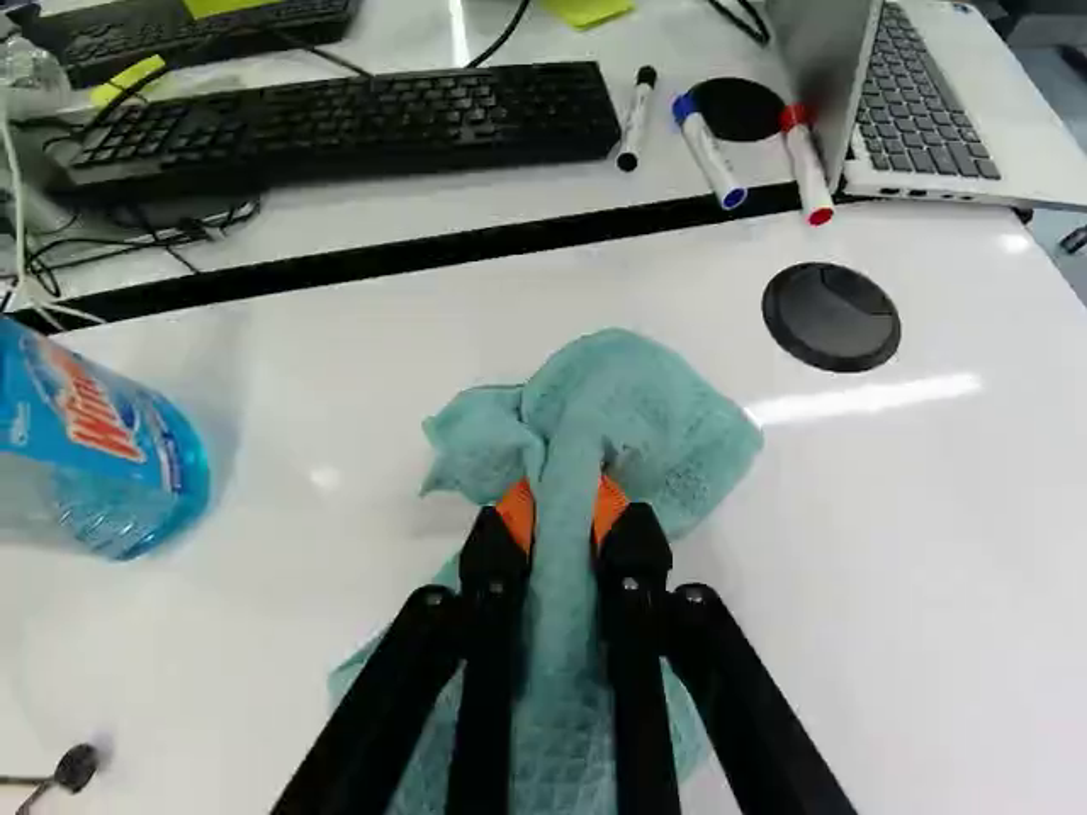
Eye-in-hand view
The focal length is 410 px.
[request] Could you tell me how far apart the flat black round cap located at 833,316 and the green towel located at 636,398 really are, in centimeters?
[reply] From the flat black round cap located at 833,316 to the green towel located at 636,398 it is 18.6 cm.
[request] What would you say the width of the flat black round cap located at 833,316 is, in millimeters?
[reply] The flat black round cap located at 833,316 measures 91 mm across.
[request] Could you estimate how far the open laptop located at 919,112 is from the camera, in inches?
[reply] Measured from the camera, the open laptop located at 919,112 is 12.8 in away.
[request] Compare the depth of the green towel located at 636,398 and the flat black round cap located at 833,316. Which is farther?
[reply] Of the green towel located at 636,398 and the flat black round cap located at 833,316, the one farther from the camera is the flat black round cap.
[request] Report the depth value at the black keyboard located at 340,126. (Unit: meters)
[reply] The black keyboard located at 340,126 is at a depth of 0.314 m.
